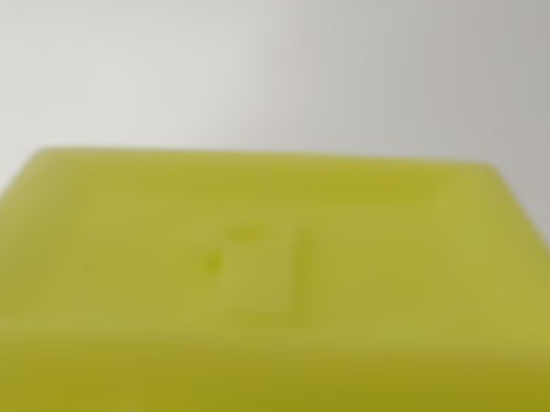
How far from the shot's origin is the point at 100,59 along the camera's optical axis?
0.301 metres

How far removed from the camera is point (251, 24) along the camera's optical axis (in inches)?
11.72

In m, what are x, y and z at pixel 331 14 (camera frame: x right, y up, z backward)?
(0.017, 0.058, -0.297)

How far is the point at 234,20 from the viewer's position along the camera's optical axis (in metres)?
0.297

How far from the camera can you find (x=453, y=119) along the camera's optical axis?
0.308 m

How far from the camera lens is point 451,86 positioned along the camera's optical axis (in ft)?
0.999

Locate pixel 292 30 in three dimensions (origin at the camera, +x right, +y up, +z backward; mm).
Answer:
(5, 54, -298)

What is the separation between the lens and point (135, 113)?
0.306 meters

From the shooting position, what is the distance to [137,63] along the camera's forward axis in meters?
0.301

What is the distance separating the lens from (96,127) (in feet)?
1.004

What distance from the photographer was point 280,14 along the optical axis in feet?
0.974
